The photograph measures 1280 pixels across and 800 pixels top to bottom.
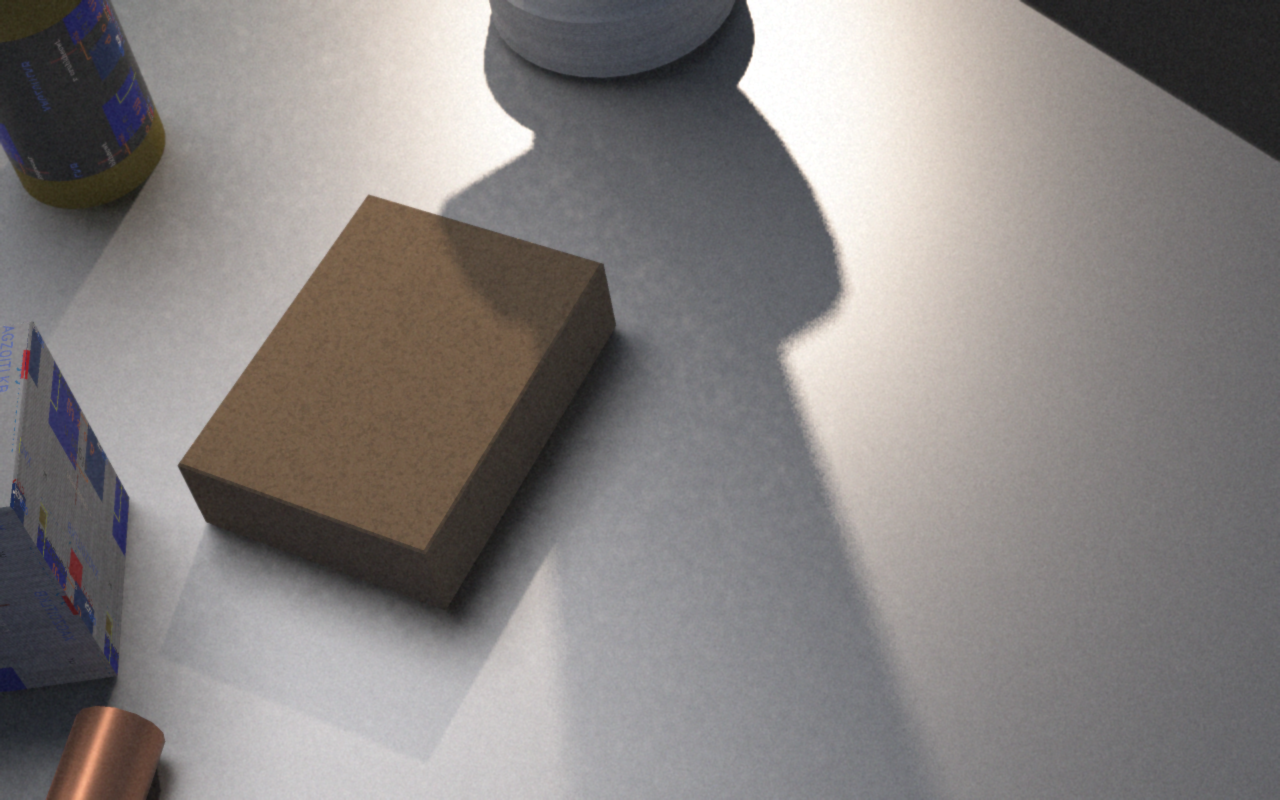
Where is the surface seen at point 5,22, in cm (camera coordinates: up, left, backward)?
(12.5, 21.0, -71.8)

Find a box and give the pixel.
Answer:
(402, 398)

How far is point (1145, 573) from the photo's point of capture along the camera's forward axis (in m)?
0.65

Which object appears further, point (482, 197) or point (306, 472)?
point (482, 197)

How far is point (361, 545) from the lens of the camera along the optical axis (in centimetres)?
65.7

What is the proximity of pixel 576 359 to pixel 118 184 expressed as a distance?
19.9cm

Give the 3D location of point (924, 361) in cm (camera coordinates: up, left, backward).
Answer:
(1.2, -9.2, -70.3)

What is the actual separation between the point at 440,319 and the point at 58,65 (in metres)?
0.17

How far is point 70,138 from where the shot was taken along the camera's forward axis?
763 millimetres

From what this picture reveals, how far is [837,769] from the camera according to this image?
2.034 feet

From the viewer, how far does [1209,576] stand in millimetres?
643

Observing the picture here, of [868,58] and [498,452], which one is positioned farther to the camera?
[868,58]

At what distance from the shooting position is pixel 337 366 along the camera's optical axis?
2.257 feet

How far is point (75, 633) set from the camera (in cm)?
64.6

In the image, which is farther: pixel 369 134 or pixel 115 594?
pixel 369 134

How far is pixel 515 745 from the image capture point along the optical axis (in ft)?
2.09

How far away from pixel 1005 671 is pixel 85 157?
37.3 centimetres

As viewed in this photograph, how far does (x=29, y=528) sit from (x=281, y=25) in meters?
0.30
